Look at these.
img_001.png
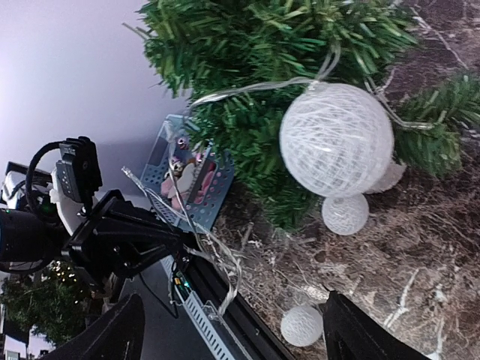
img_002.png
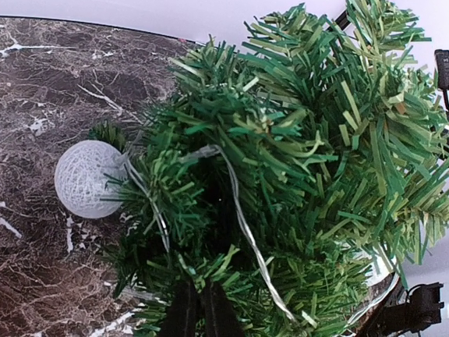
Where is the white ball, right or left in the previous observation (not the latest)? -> Right.
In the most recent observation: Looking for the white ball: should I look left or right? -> Left.
